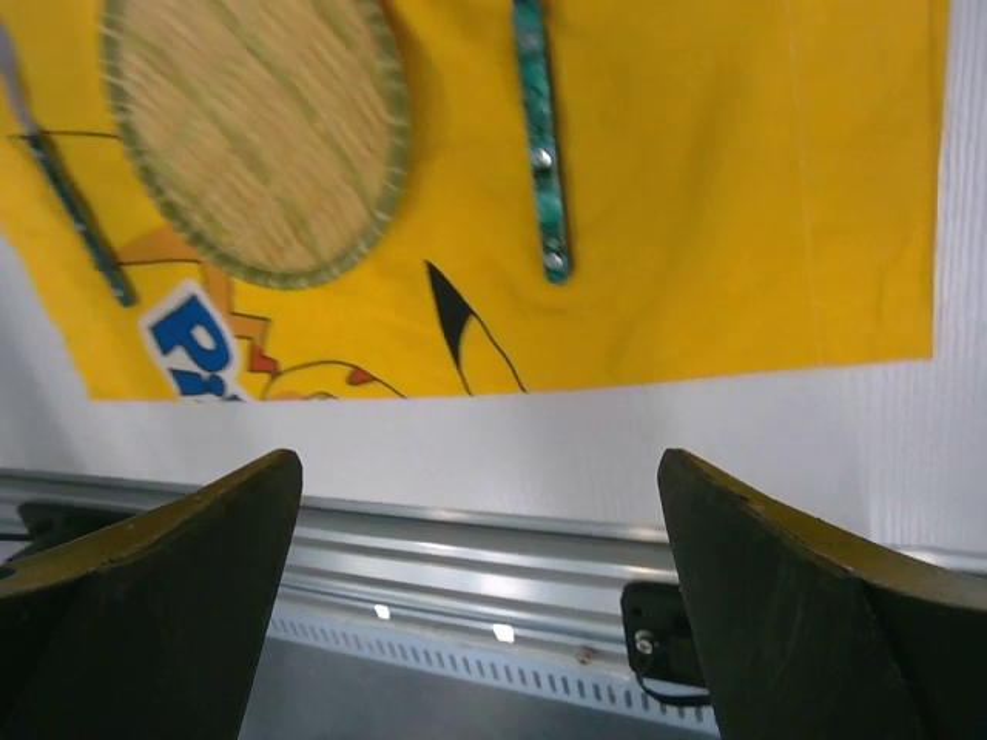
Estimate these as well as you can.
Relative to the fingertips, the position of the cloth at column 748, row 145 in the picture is higher.
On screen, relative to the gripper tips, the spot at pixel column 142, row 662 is lower.
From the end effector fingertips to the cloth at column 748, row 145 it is 17.3 cm.
